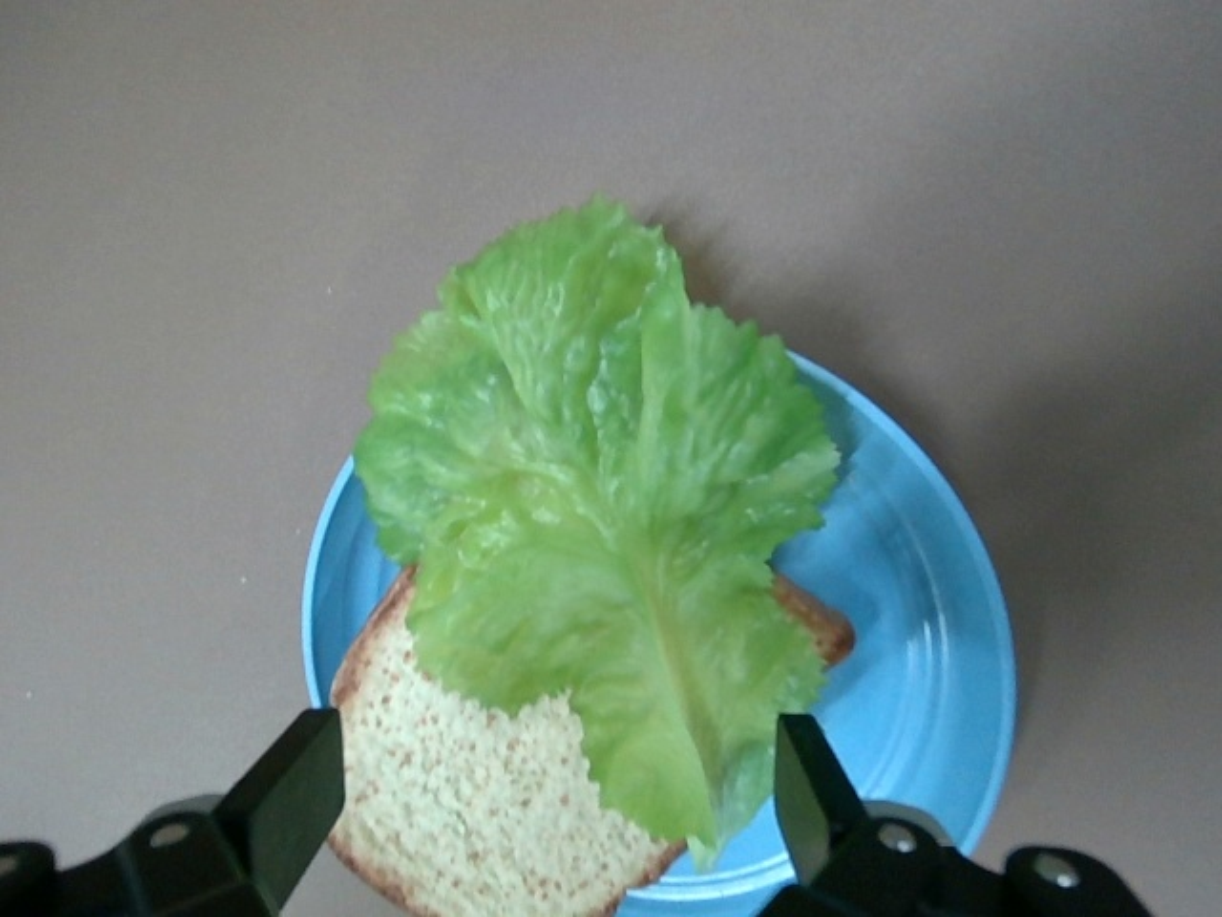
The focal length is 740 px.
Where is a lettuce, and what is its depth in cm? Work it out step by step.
Position in the image: (592, 453)
Edge pixels: (396, 342), (816, 654)
Size in pixels = sqrt((816 - 396)^2 + (654 - 342)^2) = 523 px
Real size ≈ 11.7 cm
Depth = focal length * real size / size in pixels = 740 * 11.7 / 523 = 16.6 cm
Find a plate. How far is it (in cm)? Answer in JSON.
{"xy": [913, 711], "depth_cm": 20.2}
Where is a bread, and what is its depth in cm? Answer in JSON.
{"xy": [472, 816], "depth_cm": 19.2}
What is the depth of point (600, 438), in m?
0.15
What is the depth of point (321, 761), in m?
0.14
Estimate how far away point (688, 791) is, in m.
0.15
